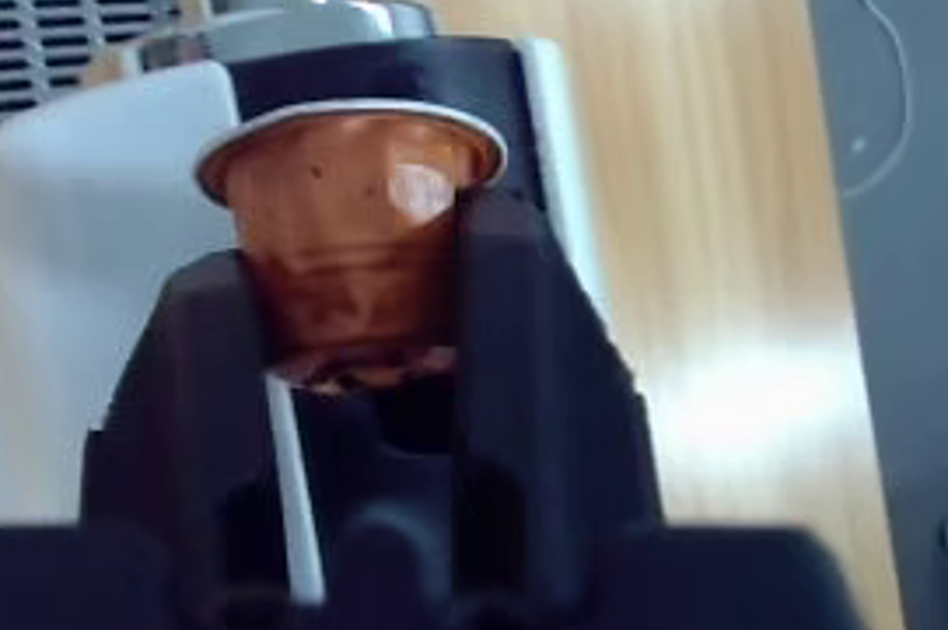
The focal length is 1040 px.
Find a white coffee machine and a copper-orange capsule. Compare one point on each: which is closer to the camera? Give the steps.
White coffee machine: at (40, 309), depth ~ 15.1 cm
Copper-orange capsule: at (348, 208), depth ~ 10.7 cm
Depths: 10.7 < 15.1
Closer to the camera: copper-orange capsule
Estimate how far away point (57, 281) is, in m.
0.150
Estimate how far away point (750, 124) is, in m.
0.491
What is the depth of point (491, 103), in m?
0.154
